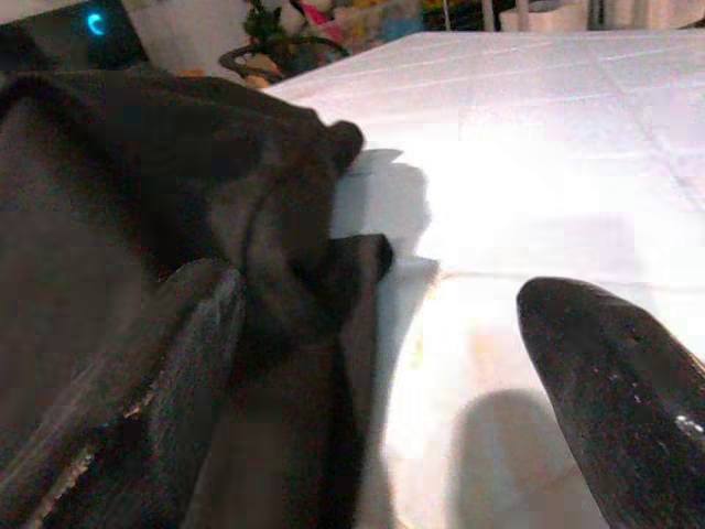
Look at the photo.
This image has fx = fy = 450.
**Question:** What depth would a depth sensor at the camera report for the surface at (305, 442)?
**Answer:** around 12.3 cm

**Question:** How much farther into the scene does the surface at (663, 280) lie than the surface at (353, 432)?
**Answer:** around 2.1 cm

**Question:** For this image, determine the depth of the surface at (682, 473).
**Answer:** around 5.7 cm

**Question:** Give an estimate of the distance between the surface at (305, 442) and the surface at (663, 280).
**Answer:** around 13.0 cm

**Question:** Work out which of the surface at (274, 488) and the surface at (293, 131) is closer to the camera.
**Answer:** the surface at (274, 488)

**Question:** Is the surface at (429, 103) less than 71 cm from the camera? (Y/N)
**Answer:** Y

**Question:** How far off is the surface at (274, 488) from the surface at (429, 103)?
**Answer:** around 38.0 cm

